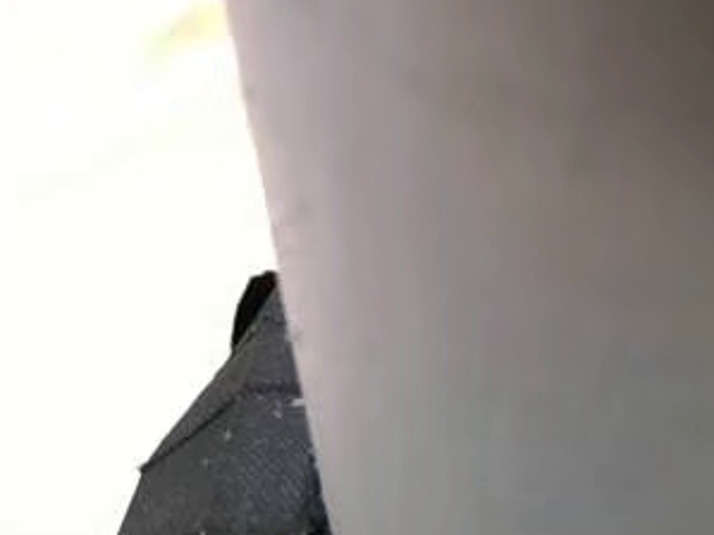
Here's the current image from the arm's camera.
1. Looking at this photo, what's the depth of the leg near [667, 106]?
4.1 cm
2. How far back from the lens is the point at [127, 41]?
45.1 cm
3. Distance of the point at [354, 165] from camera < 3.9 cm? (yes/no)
no
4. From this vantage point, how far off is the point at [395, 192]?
5.0 cm
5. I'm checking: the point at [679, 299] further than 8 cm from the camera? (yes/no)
no
